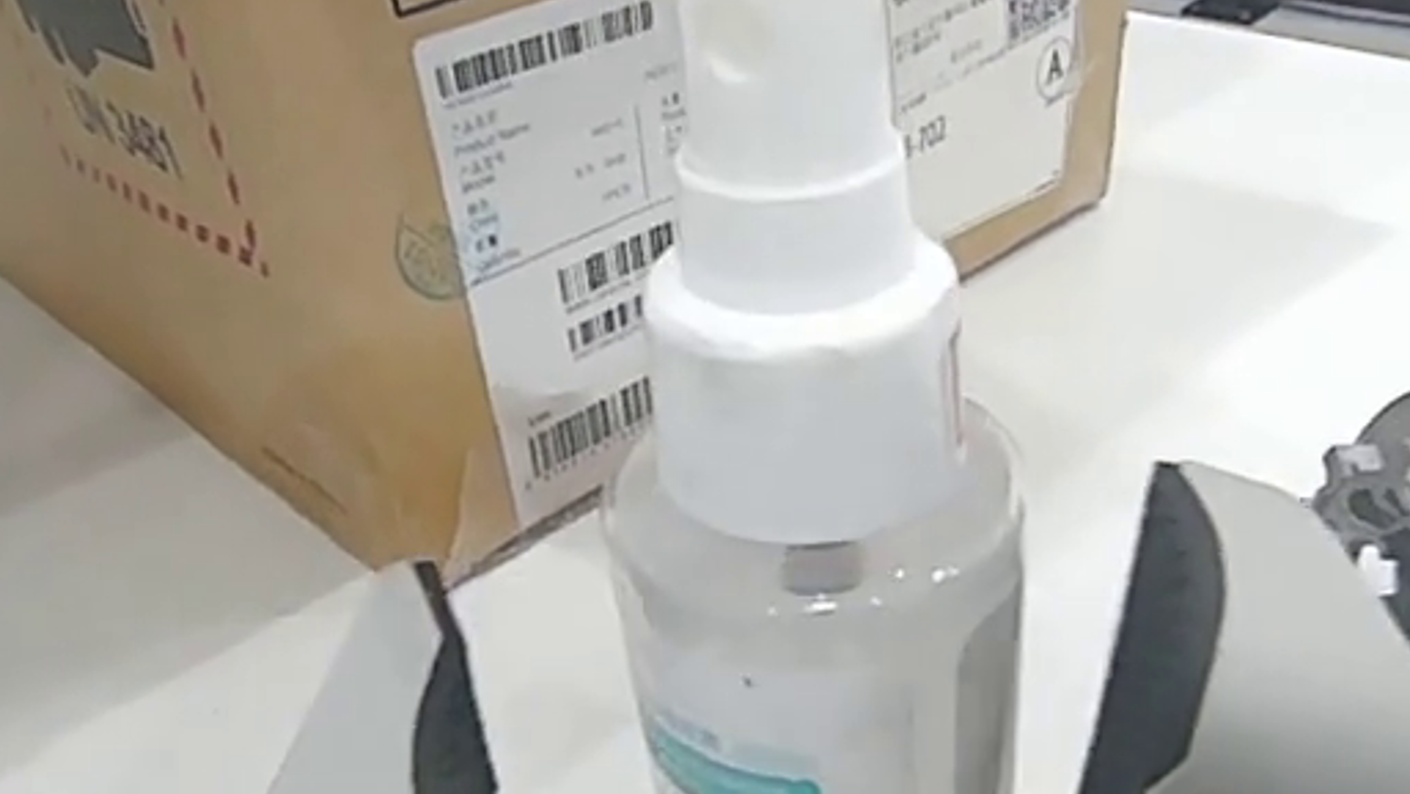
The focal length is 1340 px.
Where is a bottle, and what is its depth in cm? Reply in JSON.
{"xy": [814, 512], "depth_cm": 11.7}
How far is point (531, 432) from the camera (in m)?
0.264
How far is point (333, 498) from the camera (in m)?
0.271
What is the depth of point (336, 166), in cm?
20.9
